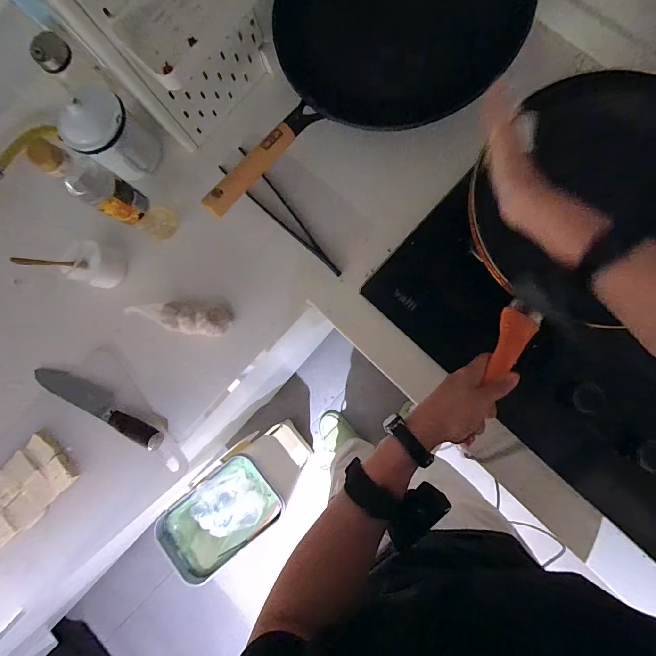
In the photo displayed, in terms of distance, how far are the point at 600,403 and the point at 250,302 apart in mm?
541

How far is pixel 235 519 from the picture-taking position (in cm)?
95.4

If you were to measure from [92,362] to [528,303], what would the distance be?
2.582ft

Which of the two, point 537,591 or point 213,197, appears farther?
point 213,197

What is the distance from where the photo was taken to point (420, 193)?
1.769 feet

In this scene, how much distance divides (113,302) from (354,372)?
39.47 inches

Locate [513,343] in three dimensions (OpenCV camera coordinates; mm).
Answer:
(207, 18, 374)

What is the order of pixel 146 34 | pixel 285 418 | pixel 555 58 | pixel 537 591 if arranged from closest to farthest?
pixel 537 591, pixel 146 34, pixel 555 58, pixel 285 418

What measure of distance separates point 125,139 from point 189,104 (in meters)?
0.119

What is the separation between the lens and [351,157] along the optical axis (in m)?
0.557

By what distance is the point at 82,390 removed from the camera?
67.9 cm

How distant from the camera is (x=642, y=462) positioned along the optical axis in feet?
1.484

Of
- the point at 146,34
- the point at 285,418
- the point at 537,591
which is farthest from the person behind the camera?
the point at 285,418

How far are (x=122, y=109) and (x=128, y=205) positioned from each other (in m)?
0.174

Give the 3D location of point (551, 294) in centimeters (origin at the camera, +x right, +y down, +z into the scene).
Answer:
(31.4, -4.7, 47.4)

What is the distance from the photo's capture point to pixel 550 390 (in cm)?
50.0

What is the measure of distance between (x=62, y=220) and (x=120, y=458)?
1.283 feet

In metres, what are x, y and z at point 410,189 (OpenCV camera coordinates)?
(0.133, -0.224, 0.544)

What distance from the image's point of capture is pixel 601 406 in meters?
0.473

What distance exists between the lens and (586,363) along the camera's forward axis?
47.3 cm

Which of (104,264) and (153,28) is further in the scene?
(104,264)

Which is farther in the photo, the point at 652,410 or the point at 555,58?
the point at 555,58

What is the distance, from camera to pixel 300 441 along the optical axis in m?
1.430
